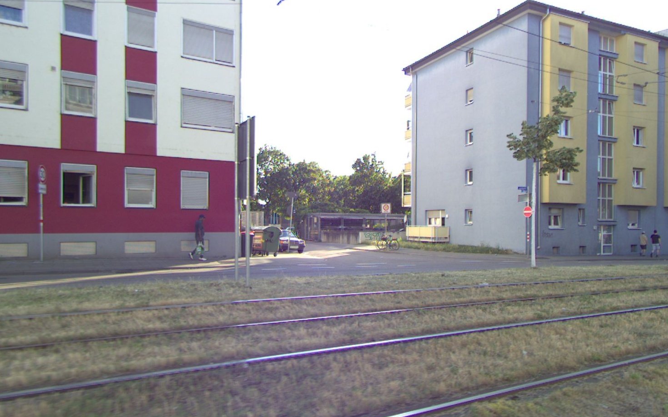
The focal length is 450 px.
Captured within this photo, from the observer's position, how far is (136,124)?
1734cm

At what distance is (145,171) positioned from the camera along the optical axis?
17.5 meters

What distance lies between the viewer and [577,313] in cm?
637

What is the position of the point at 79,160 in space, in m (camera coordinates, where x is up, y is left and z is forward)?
(1.68, 9.37, 16.33)

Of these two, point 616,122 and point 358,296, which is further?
point 616,122

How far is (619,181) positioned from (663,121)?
6.83 m

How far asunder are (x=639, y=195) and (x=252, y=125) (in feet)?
106

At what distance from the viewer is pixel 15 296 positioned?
6.97 metres

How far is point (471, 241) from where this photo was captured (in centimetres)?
3020

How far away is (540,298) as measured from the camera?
8.03 meters

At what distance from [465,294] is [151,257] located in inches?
487

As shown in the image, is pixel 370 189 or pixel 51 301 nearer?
pixel 51 301

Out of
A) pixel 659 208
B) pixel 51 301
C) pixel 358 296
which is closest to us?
pixel 51 301

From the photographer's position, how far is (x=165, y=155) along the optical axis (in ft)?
58.7

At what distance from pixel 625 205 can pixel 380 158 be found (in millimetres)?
34190

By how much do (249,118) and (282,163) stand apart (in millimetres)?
47121

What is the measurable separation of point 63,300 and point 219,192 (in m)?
12.9

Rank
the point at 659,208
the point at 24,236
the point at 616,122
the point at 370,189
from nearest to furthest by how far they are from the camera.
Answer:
the point at 24,236, the point at 616,122, the point at 659,208, the point at 370,189

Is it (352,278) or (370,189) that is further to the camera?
(370,189)

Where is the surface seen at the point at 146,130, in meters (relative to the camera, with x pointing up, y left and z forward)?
(2.94, 7.36, 17.50)

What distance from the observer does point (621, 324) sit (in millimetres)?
5872

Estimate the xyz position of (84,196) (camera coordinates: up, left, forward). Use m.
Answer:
(0.49, 10.47, 18.53)

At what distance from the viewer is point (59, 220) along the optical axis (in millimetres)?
15912
